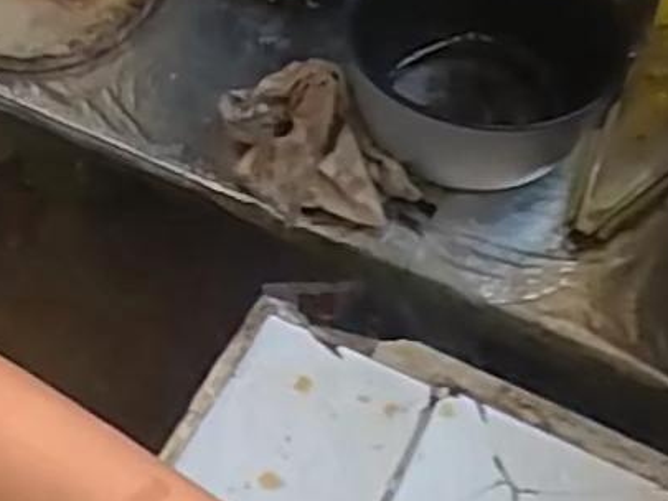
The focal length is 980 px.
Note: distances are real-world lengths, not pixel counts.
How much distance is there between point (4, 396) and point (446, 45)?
0.692 m

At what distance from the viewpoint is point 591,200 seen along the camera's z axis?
0.870 meters

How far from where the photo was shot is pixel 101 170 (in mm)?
1539

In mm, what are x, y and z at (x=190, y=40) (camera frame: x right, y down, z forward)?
(-150, -219, 998)

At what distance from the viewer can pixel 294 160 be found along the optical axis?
2.799 ft

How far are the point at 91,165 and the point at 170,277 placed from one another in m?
0.222

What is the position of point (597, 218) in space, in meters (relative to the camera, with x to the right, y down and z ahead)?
(0.230, -0.029, 0.863)

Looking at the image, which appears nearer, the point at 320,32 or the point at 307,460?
the point at 307,460

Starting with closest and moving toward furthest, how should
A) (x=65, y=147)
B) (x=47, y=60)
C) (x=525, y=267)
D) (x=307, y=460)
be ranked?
1. (x=307, y=460)
2. (x=525, y=267)
3. (x=47, y=60)
4. (x=65, y=147)

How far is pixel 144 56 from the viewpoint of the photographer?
3.272 ft

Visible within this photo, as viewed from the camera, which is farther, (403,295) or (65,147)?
(65,147)

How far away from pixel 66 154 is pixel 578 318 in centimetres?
98.8

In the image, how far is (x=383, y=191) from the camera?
87.3 cm

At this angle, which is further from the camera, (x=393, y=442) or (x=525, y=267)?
(x=525, y=267)

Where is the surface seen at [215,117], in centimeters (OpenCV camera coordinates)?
(-11.3, -12.7, 91.8)

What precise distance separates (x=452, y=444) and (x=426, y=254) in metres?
0.294

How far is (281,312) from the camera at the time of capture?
644 millimetres

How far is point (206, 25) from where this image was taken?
1009 mm

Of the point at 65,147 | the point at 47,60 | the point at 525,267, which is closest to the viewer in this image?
the point at 525,267

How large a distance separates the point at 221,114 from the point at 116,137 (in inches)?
4.12

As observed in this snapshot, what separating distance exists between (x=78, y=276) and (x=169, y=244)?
7.32 inches

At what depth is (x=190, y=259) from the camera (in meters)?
1.512

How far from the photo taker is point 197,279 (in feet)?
4.947
